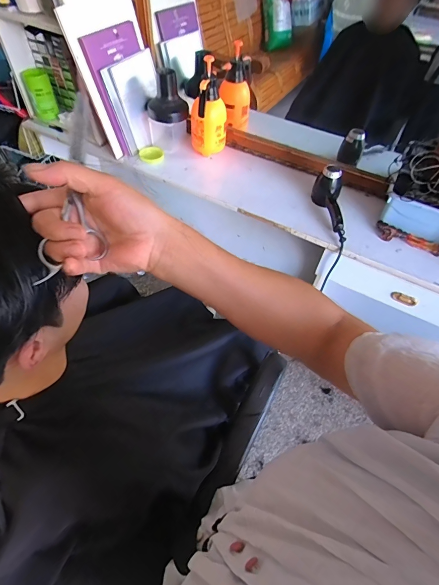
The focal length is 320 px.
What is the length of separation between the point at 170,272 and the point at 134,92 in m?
1.134

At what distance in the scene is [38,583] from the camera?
16.53 inches

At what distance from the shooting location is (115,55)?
1079 mm

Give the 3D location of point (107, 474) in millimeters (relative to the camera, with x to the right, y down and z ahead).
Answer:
(-147, 240, 425)

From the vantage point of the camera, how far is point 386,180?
105.2 centimetres

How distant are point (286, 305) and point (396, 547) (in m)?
0.193

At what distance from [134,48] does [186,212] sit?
0.683m

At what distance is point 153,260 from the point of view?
28.3cm

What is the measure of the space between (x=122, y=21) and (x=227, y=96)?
1.397ft

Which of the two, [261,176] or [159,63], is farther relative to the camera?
[159,63]

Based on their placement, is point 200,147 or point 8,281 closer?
point 8,281

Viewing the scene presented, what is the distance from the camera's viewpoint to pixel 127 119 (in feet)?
3.792

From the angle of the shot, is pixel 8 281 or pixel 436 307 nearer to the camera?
pixel 8 281

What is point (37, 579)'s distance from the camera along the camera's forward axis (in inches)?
16.58

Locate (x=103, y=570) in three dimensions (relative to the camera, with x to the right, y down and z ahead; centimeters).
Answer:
(-15.7, 37.7, 43.8)

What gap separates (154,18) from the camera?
1.185 m

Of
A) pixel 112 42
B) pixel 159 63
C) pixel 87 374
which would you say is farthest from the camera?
pixel 159 63

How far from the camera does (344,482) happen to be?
23.2 centimetres

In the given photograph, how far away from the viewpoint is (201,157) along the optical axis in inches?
49.78

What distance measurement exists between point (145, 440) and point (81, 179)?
1.173 ft

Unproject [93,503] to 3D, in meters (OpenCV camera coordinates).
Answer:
(-0.167, 0.280, 0.428)

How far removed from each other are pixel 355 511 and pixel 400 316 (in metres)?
0.950

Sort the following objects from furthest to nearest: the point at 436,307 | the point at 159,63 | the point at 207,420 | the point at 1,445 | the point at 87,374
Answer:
the point at 159,63 > the point at 436,307 > the point at 207,420 > the point at 87,374 > the point at 1,445
